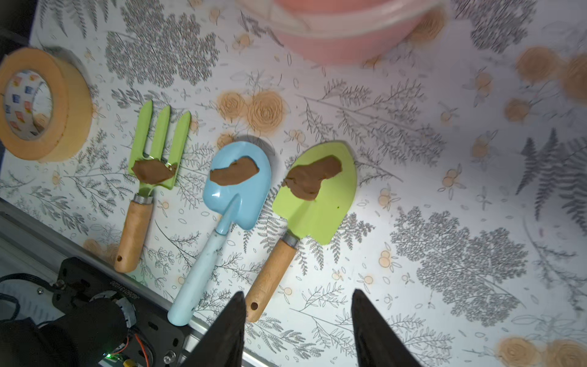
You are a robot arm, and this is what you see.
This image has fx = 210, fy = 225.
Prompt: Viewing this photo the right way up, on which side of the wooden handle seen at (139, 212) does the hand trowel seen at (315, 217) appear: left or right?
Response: right

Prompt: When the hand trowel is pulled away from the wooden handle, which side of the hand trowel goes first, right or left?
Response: right

